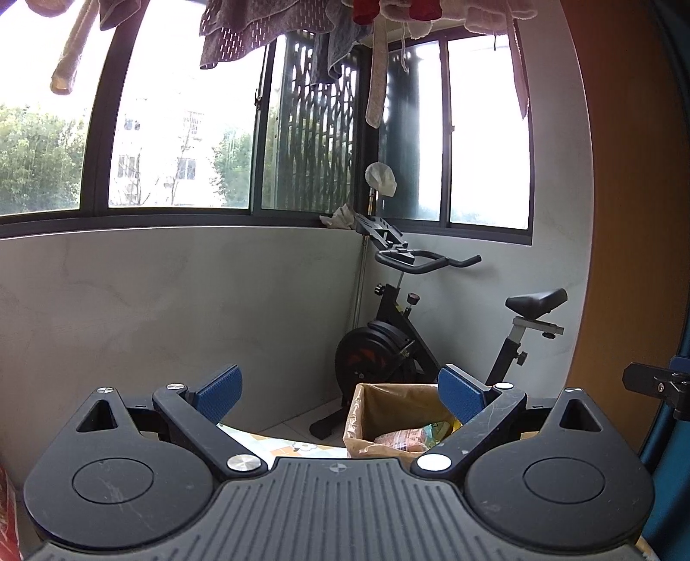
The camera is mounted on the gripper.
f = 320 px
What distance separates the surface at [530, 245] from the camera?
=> ~122.9 centimeters.
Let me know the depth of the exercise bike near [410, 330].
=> ~137.3 centimeters.
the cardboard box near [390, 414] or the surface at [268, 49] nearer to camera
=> The cardboard box near [390, 414].
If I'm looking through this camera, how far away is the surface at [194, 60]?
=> ~104.5 centimeters.
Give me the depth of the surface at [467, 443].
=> ~6.6 centimeters.
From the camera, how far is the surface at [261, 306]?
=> ~136.6 centimeters.
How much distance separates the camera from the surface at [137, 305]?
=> ~96.1 centimeters.
